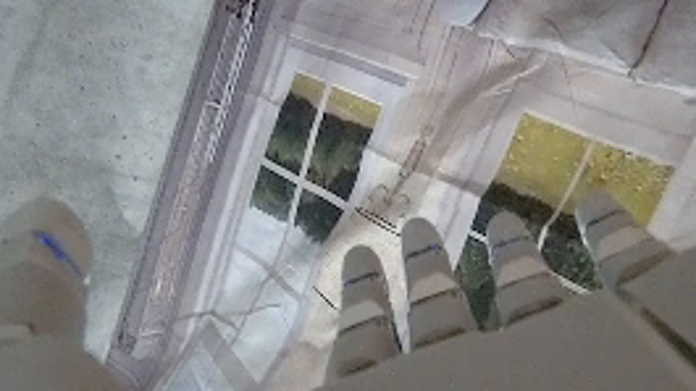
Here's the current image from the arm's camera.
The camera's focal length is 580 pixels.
**Question:** closer one? the point at <279, 313> / the point at <558, 59>
**Answer:** the point at <558, 59>

**Question:** The point at <19, 156> and the point at <305, 289>: which one is nearer to the camera?
**Answer:** the point at <305, 289>

**Question:** please estimate depth for the point at <27, 1>
(Unit: inches)
**Answer:** 32.0 inches

**Question:** Find the depth of the point at <179, 297>. (Unit: inches)
**Answer:** 36.1 inches

**Question:** How far is the point at <179, 297> away from the point at <19, 156>, in inches?
**Answer:** 11.6 inches

**Question:** How far away does the point at <237, 30> sit from the point where this was shot, in inches?
**Answer:** 35.4 inches

